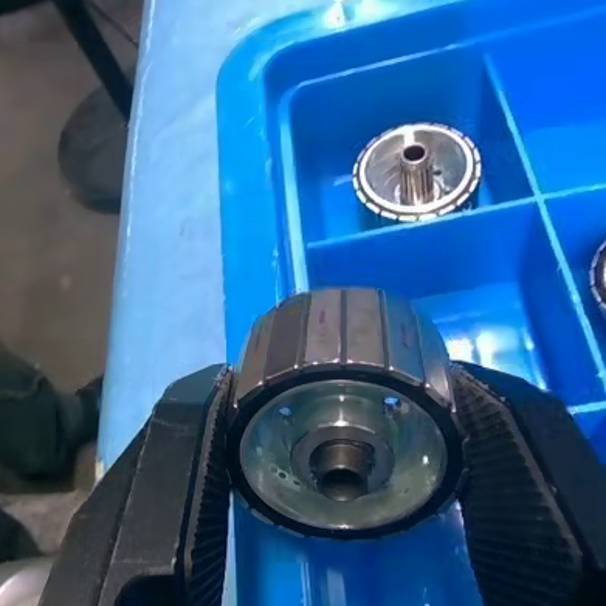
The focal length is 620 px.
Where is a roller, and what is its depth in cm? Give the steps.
Position in the image: (417, 171)
Opposite edges: (354, 189), (478, 154)
Size in the image = sqrt((478 - 354)^2 + (189 - 154)^2) = 129 px
True size ≈ 3.3 cm
Distance from the camera = focal length * true size / size in the image = 620 * 3.3 / 129 = 15.9 cm
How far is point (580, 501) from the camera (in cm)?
6.4
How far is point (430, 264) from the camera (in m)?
0.156
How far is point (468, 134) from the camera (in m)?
0.174
